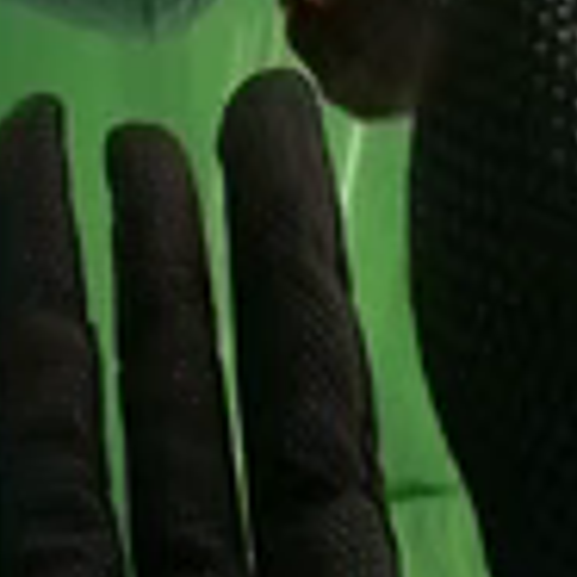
Prompt: If I drew a straight line from point [387, 152] to point [431, 456], how long would it be in feet? Leave out the unit.
Response: 1.2

Prompt: how far away is point [431, 456] from the camera in this shot
Give it in feet. Leave out the unit.
Response: 5.0

Prompt: distance from camera to point [412, 381] in feet? Leave out the unit.
Response: 4.9

Prompt: In this image, is point [387, 152] over 6 ft away from the camera? Return a boolean.
Response: false

